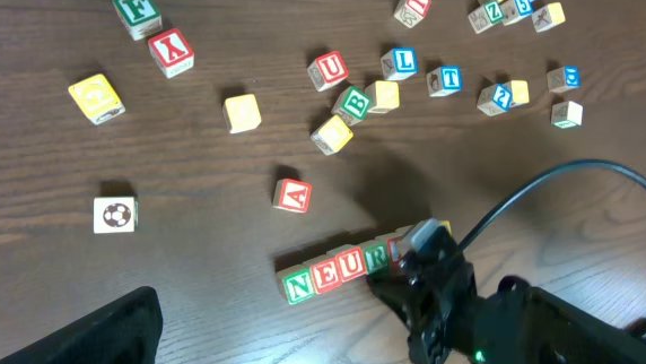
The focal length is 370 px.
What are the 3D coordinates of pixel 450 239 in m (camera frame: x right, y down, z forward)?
(0.117, 0.053, 0.334)

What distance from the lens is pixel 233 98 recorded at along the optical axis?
0.365 metres

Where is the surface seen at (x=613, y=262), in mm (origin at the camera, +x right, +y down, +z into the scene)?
(484, 135, 588)

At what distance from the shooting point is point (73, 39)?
0.350 m

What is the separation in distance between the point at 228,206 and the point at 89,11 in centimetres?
22.9

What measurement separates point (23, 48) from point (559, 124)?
0.677 metres

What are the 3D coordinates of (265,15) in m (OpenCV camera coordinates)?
(-0.064, -0.188, 0.414)

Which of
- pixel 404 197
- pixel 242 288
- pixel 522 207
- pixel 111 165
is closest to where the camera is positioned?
pixel 111 165

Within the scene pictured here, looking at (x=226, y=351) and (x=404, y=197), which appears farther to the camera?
(x=404, y=197)

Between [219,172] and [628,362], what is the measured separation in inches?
14.36

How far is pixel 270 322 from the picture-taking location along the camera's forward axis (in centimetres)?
39.2

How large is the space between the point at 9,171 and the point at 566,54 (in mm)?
746

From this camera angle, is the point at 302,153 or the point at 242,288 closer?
the point at 242,288

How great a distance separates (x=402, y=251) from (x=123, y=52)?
330 mm

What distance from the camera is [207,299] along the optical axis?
14.69 inches

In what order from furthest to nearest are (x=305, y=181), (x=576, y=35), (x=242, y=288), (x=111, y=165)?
(x=576, y=35)
(x=305, y=181)
(x=242, y=288)
(x=111, y=165)

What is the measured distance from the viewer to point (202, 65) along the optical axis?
1.269ft

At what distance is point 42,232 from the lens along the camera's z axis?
332 millimetres

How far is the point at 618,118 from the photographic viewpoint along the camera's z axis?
2.025 ft

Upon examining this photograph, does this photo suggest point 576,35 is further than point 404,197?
Yes

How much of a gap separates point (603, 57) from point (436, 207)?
0.446m

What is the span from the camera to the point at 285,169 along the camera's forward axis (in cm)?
40.9

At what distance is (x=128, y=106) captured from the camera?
0.361 m
